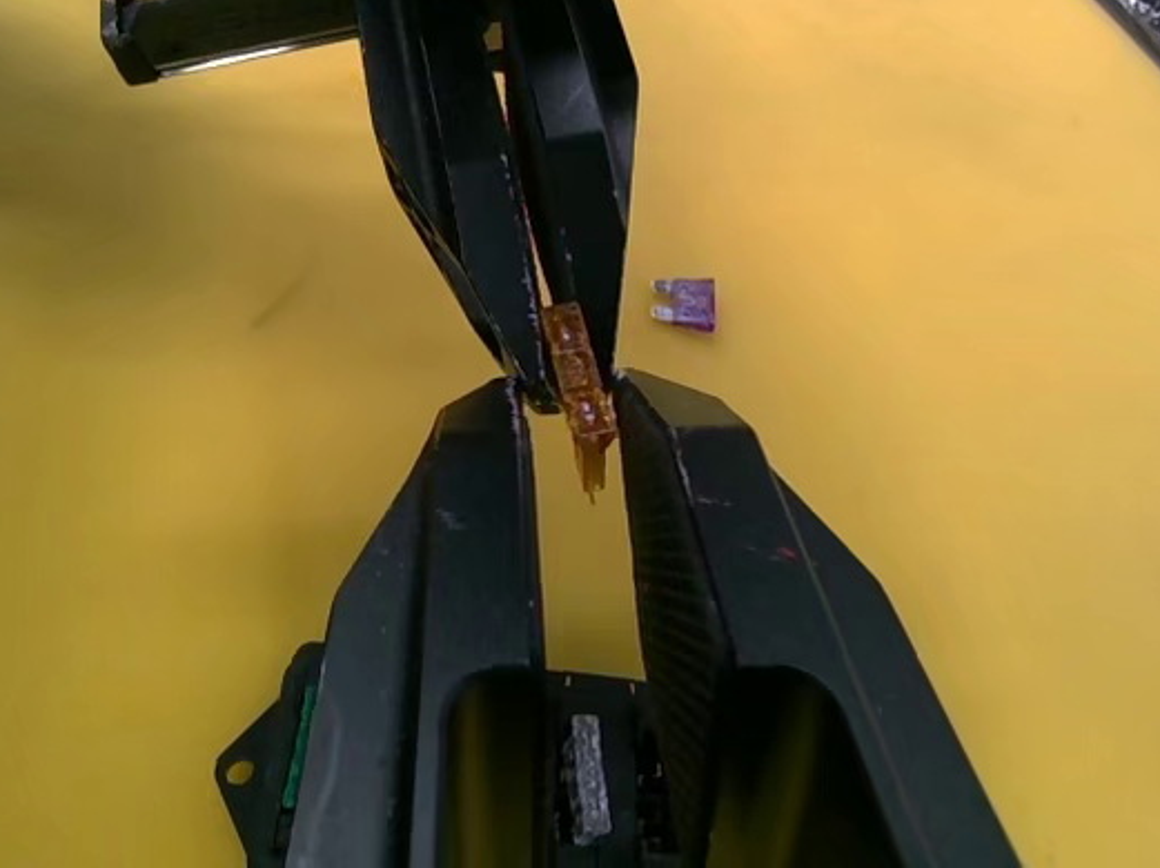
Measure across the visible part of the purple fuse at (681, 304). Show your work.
Real span ~ 1.7 cm
Edges: (655, 304), (715, 304)
Span in pixels = 715 - 655 = 60 px
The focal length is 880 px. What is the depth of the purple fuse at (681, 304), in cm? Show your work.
Distance from the camera = focal length * real span / span in pixels = 880 * 1.7 / 60 = 24.9 cm
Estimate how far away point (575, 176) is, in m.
0.108
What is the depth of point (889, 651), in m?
0.063
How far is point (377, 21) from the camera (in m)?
0.119
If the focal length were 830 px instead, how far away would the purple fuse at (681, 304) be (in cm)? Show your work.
Distance from the camera = focal length * real span / span in pixels = 830 * 1.7 / 60 = 23.5 cm
